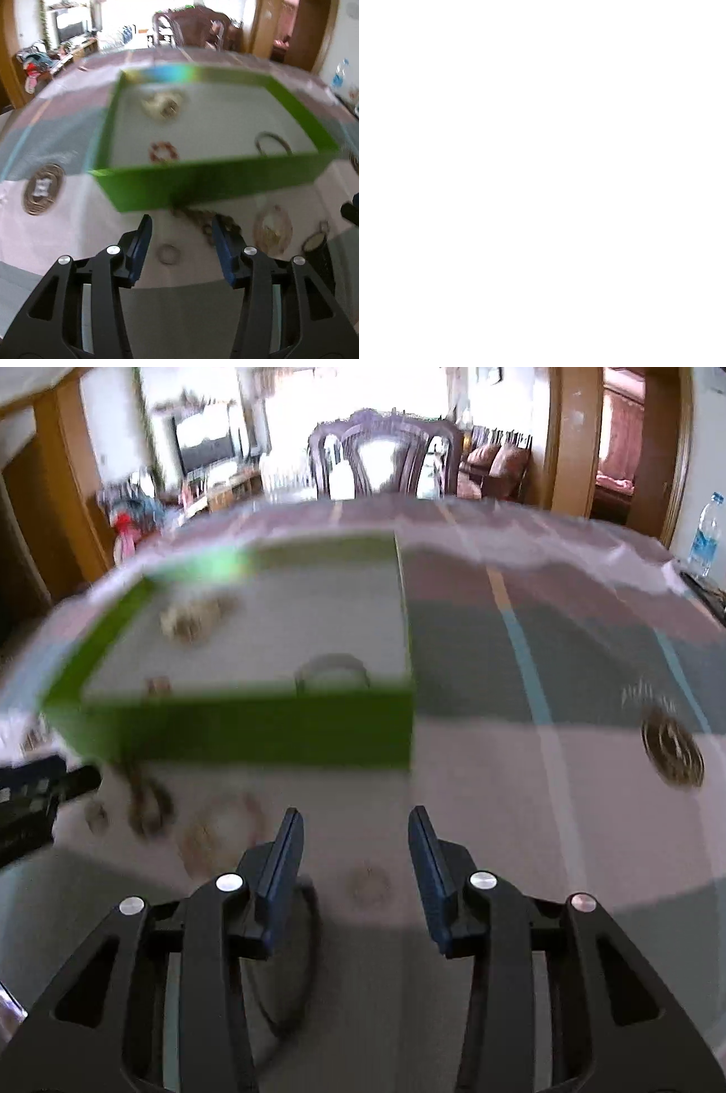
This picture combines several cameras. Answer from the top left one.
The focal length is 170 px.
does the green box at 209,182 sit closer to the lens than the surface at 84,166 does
yep
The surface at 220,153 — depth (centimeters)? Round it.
around 22 cm
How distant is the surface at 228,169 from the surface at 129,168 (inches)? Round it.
around 3 in
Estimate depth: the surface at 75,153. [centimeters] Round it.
around 21 cm
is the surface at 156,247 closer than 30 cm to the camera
yep
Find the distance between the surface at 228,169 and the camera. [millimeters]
around 128 mm
